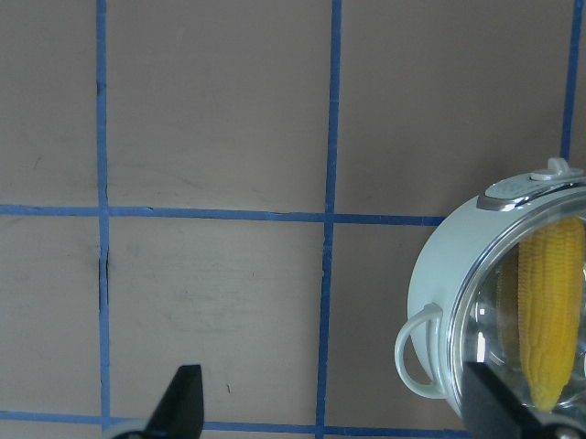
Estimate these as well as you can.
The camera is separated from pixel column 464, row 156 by 44 centimetres.
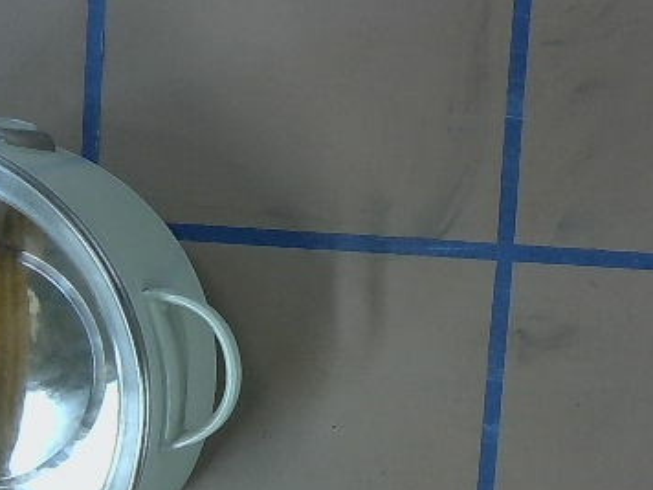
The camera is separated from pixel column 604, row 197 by 48 centimetres.
